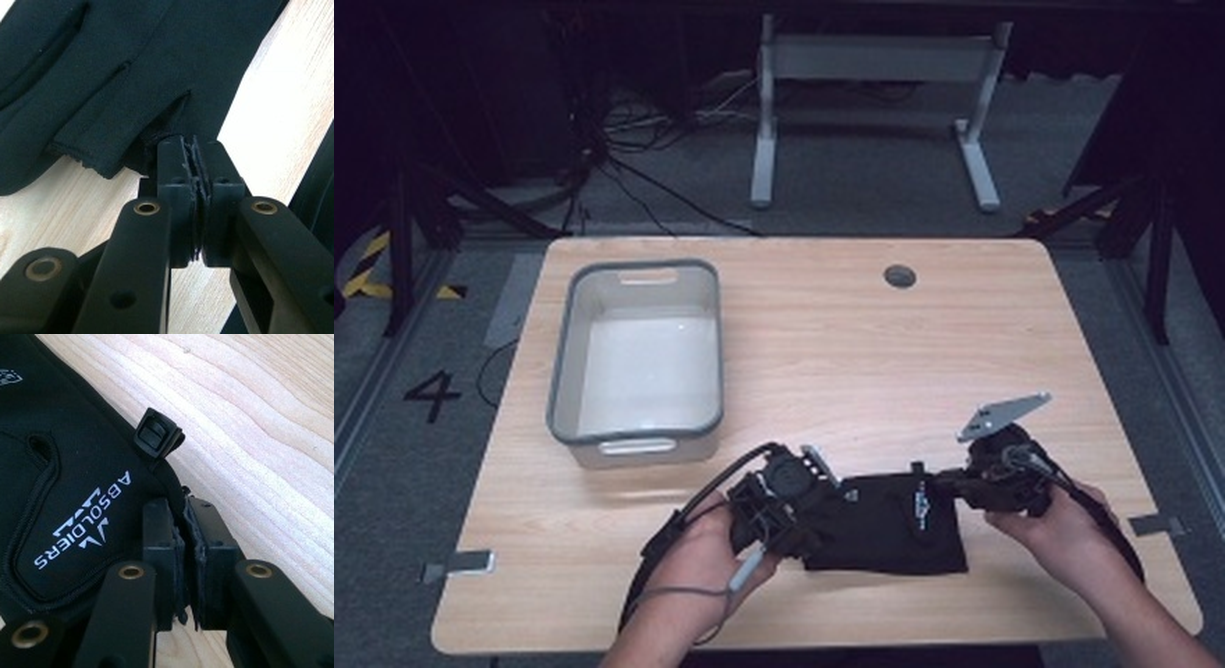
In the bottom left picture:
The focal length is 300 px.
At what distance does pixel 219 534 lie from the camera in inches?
3.23

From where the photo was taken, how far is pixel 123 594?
0.062 m

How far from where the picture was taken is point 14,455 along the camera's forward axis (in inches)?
5.25

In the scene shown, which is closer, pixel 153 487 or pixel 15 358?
pixel 153 487

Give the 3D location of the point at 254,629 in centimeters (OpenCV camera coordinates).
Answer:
(1.7, 2.5, 5.9)

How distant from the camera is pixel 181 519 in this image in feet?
0.340

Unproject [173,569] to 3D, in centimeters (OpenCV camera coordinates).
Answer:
(0.1, 1.7, 7.6)

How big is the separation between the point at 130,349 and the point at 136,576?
0.515 ft

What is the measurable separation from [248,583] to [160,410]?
126mm

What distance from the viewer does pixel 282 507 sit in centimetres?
15.5

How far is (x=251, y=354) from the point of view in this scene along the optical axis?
178mm

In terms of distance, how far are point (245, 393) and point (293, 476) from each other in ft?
0.176

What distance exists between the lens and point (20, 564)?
0.387ft

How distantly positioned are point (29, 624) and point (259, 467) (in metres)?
0.134

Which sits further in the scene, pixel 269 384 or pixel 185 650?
pixel 269 384

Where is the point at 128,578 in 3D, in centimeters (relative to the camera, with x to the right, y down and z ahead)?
(-0.9, 1.7, 6.7)

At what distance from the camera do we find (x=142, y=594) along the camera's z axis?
0.203ft

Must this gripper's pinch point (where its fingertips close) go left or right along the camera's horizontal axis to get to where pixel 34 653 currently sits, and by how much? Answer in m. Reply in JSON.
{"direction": "left", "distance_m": 0.025}

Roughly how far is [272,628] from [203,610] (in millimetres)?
27

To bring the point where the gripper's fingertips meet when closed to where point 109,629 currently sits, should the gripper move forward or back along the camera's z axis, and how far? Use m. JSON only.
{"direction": "back", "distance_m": 0.060}

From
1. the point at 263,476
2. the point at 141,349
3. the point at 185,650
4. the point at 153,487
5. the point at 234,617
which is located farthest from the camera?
the point at 141,349

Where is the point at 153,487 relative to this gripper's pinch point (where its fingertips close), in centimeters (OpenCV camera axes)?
(-0.8, -1.1, 0.1)

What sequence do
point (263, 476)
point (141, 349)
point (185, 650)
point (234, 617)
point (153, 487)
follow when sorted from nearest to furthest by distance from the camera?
point (234, 617), point (153, 487), point (185, 650), point (263, 476), point (141, 349)

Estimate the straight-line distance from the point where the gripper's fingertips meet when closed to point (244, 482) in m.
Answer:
0.061

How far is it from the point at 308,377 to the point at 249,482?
71mm

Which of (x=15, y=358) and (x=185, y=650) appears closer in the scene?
(x=185, y=650)

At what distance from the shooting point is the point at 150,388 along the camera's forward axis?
0.174m
